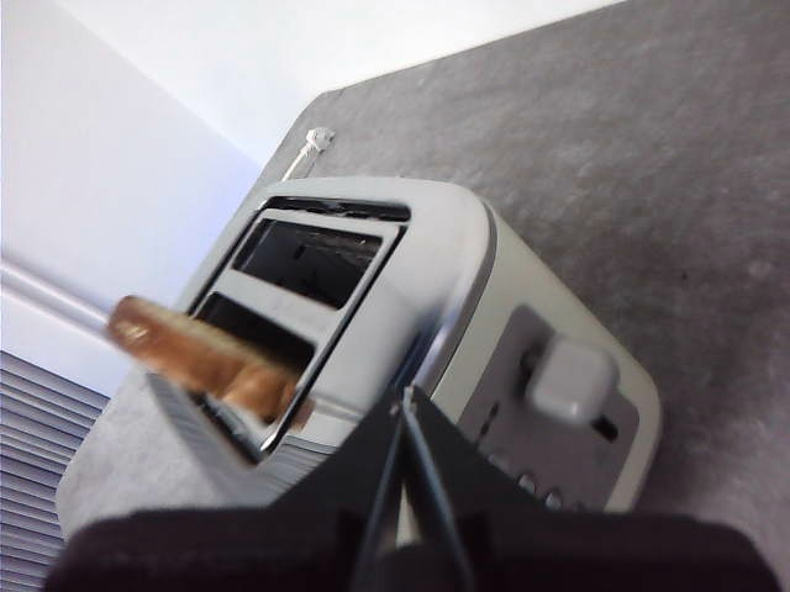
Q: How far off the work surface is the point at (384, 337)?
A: 0.183 m.
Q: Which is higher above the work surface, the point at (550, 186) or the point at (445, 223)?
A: The point at (445, 223).
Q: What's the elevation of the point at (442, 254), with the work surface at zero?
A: 0.183 m.
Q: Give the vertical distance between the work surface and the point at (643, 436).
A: 0.037 m.
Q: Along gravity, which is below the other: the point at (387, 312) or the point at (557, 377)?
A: The point at (557, 377).
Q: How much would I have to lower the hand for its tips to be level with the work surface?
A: 0.213 m.
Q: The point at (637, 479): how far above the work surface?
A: 0.027 m.
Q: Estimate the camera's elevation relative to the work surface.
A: 0.299 m.
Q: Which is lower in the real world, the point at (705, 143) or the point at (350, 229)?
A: The point at (705, 143).
